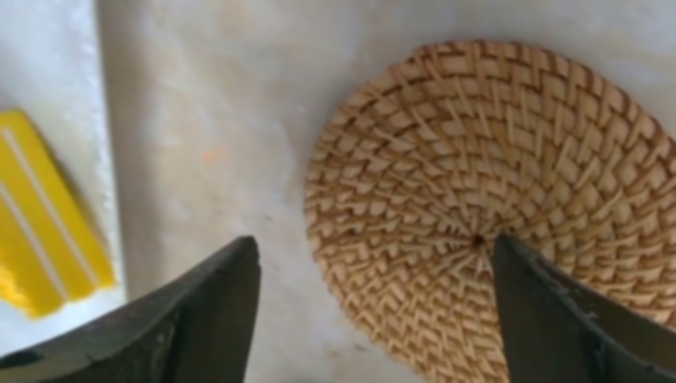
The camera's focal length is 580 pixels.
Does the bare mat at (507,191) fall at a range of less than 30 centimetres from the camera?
Yes.
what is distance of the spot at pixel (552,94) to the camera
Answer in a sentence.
Its depth is about 12.7 centimetres.
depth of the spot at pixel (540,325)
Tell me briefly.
10.5 centimetres from the camera.
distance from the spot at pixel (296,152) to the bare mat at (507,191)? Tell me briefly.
Straight line: 6.4 centimetres.
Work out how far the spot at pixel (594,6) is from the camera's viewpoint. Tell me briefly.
Looks like 11.9 centimetres.
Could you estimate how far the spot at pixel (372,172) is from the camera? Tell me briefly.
Somewhere near 15.5 centimetres.
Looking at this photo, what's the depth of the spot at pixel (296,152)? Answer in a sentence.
That's 17.2 centimetres.
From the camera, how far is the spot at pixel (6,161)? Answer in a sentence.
It's 19.8 centimetres away.
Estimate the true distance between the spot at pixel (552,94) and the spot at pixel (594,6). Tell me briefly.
~2.1 centimetres
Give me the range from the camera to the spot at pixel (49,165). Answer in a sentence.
Its depth is about 20.4 centimetres.
